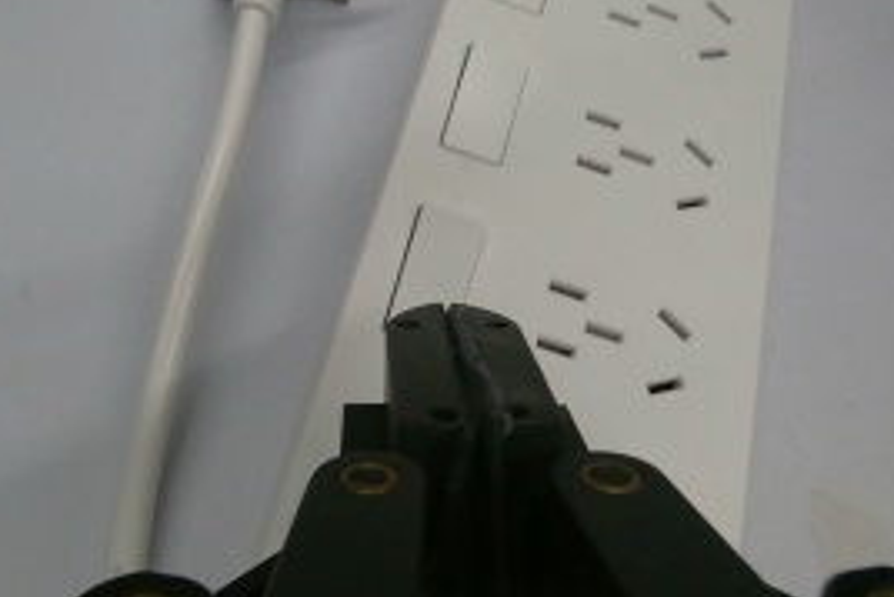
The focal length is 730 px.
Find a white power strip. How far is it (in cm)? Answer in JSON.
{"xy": [575, 208], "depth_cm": 15.2}
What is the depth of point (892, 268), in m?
0.193
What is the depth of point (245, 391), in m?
0.154
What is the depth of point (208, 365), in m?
0.155
